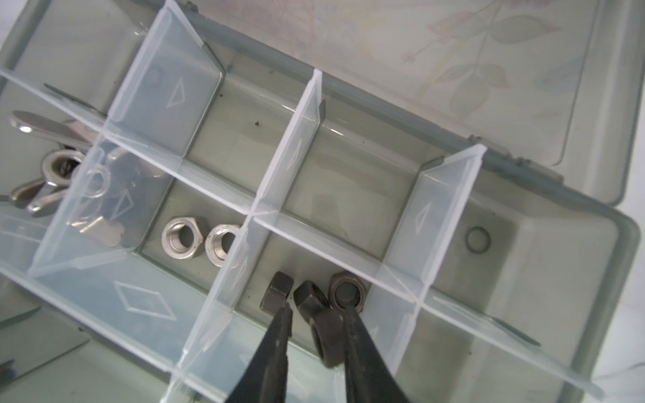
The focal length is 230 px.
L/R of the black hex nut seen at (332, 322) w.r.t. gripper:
Right.
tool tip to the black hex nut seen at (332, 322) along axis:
0.5 inches.
